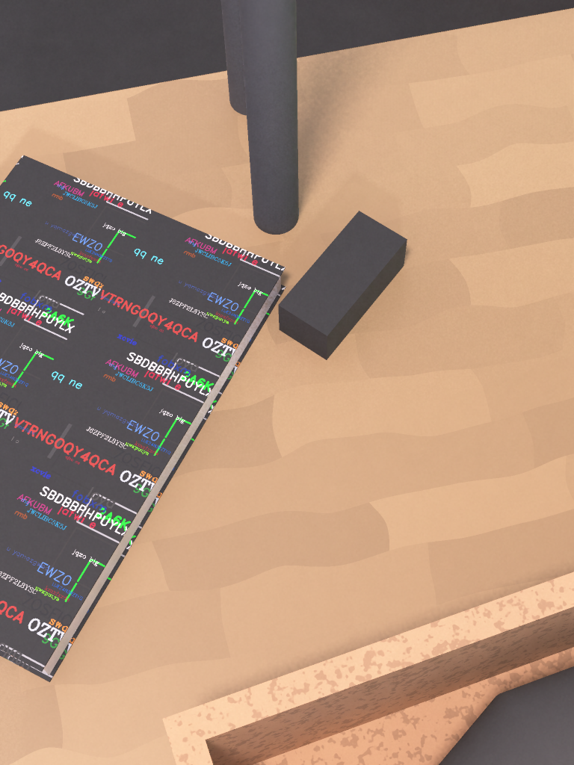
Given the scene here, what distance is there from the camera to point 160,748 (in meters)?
0.49

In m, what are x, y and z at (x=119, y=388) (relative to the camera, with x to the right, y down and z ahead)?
(-0.073, 0.003, 0.543)

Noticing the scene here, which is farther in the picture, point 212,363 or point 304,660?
point 212,363

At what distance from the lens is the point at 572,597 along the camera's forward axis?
17.31 inches

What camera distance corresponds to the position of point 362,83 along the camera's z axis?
64.1 cm

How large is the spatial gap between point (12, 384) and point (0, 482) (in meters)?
0.05

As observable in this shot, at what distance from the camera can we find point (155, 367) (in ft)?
1.80

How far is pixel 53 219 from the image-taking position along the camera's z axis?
1.916ft

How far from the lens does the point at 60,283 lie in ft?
1.86

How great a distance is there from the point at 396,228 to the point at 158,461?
16.8cm

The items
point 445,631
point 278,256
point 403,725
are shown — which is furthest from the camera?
point 278,256

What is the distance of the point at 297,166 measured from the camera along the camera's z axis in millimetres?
565

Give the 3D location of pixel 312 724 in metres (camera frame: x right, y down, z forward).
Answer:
(0.009, 0.125, 0.458)

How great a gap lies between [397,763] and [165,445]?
15.9cm

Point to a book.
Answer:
(101, 385)

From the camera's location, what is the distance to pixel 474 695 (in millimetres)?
496

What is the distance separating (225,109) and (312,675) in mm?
317

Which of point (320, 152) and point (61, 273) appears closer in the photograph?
point (61, 273)
